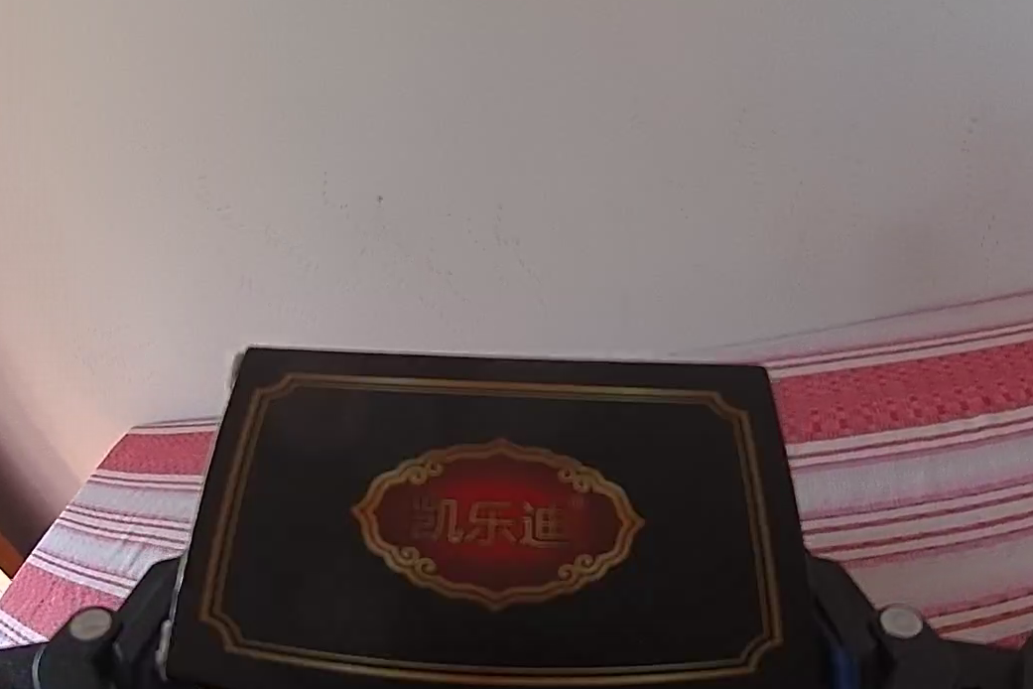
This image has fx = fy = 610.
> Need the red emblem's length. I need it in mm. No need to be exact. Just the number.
37
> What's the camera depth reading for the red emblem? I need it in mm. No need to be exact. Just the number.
81
